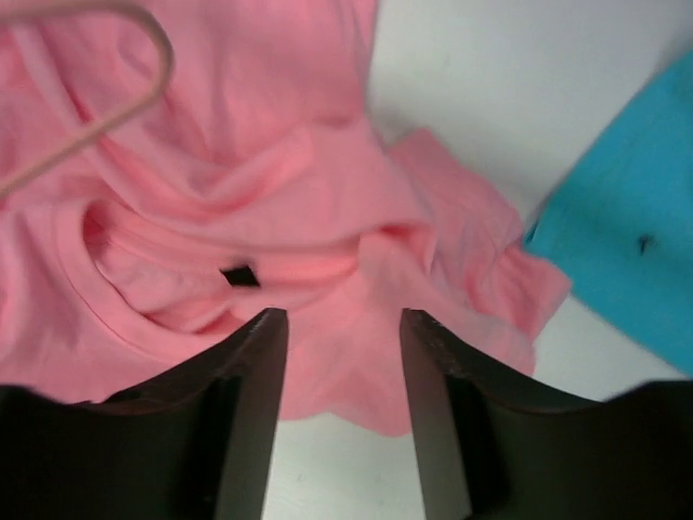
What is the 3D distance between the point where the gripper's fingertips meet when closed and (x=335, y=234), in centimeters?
7.6

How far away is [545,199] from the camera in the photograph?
25.4 centimetres

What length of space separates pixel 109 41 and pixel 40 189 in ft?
0.299

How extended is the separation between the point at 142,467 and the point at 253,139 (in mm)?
214

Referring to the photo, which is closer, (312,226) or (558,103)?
(312,226)

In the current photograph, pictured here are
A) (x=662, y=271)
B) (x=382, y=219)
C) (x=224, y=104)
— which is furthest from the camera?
(x=662, y=271)

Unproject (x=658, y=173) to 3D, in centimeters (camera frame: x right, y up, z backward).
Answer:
(18.9, 5.0, -25.2)

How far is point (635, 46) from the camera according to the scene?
24.7 centimetres

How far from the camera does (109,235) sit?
0.769ft

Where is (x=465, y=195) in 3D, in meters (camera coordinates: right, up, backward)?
(0.071, 0.036, -0.246)

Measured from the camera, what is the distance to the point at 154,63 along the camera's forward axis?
23.5cm

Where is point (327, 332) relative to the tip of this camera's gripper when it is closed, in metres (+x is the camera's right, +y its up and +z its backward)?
(-0.009, -0.023, -0.105)

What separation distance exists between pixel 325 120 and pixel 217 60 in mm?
67

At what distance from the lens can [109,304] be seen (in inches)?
9.20

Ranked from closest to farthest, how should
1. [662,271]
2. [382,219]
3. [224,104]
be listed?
[382,219], [224,104], [662,271]

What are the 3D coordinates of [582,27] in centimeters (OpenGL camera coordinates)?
(13.9, 13.4, -24.5)

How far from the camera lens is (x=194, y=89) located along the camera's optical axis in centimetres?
23.3

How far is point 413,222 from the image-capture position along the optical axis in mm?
221

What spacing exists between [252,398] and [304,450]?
197 mm

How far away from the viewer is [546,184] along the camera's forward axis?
0.831ft

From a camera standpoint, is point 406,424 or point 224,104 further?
point 406,424

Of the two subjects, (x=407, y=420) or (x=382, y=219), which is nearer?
(x=382, y=219)

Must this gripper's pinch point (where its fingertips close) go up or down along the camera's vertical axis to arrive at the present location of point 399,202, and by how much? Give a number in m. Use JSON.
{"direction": "up", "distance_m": 0.049}

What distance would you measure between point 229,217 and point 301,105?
7.6 centimetres

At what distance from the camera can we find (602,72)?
0.248m

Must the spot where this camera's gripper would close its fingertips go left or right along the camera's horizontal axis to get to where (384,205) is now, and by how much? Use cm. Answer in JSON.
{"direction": "right", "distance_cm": 2.1}

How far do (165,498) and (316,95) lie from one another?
8.72 inches
